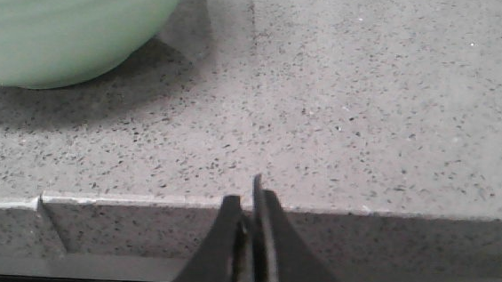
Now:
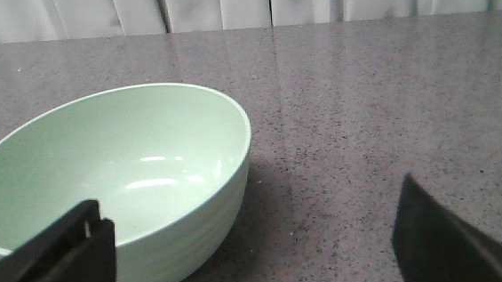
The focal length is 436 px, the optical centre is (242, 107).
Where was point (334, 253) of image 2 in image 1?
[300, 53]
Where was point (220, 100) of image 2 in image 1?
out of view
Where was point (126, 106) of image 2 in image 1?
out of view
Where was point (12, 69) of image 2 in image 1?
out of view
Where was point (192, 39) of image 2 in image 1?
out of view
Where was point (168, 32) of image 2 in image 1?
out of view
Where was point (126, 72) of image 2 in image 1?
out of view
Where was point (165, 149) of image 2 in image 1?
out of view
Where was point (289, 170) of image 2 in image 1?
out of view
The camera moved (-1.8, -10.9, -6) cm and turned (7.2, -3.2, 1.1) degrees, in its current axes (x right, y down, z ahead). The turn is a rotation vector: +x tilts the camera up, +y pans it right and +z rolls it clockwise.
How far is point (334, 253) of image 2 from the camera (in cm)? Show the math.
Same point in image 1: (300, 53)
Lens distortion: small
With the camera's turn undone = (300, 53) rotated by (-7.2, 3.2, -1.1) degrees = (324, 107)
Parallax in y = 107 - 253 = -146 px
Pixels from centre = 107 - 107 = 0 px
Depth = (focal length * move down - pixels from centre * move ahead) / parallax = (436 * (-10.9) - 0 * (-6)) / (-146) = (-4752.4 - 0) / (-146) = -4752.4 / (-146) = 32.6 cm
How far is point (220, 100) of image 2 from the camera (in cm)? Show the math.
Same point in image 1: out of view, so can't triangulate
Depth by eye ≈ 35.7 cm
